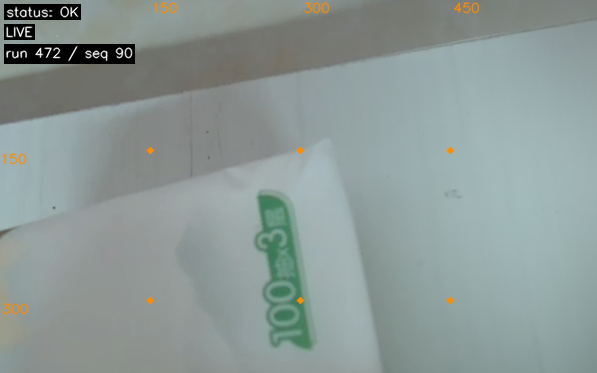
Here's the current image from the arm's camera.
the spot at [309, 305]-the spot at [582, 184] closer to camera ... the spot at [309, 305]
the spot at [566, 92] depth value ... 6.2 inches
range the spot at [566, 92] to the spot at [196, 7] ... 6.8 inches
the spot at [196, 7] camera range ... 10.3 inches
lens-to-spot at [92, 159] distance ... 6.4 inches
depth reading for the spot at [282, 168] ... 3.7 inches
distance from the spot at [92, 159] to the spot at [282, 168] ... 3.7 inches
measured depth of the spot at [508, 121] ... 6.1 inches
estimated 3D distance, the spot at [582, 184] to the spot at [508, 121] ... 0.9 inches
